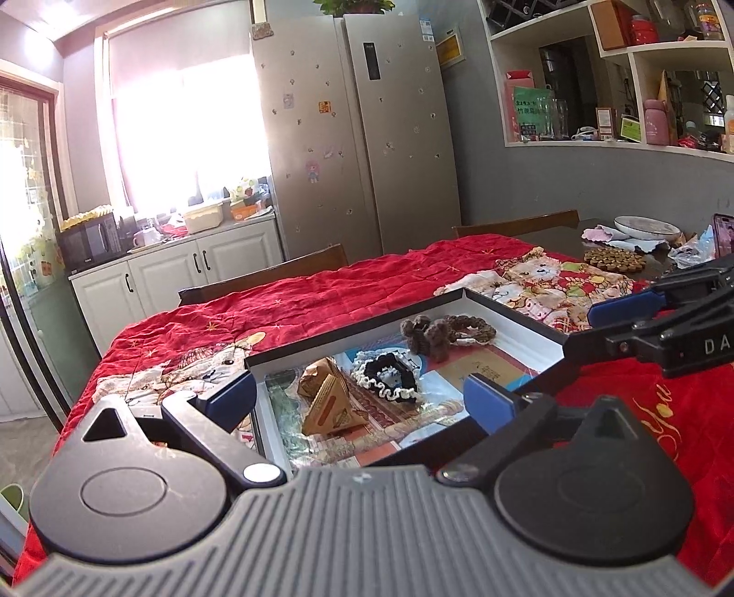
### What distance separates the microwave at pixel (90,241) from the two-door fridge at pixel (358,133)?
164 cm.

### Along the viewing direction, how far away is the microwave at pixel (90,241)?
152 cm.

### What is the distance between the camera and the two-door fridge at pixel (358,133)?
146 cm.

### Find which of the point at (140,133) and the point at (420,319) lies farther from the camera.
The point at (140,133).

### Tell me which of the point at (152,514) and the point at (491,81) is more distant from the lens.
The point at (491,81).

